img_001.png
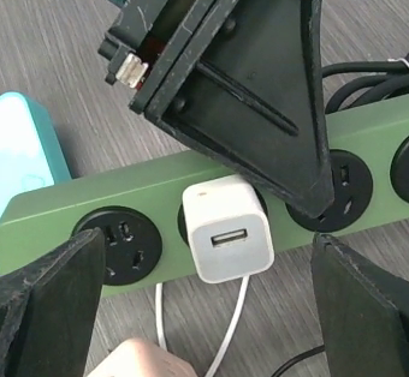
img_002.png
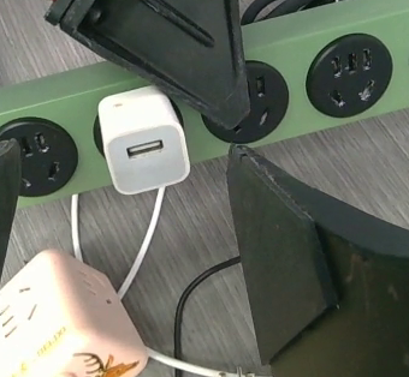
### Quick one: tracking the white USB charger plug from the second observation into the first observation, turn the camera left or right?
Right

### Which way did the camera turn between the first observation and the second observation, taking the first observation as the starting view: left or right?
Right

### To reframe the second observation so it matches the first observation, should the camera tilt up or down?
Up

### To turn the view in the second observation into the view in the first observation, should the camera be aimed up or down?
Up

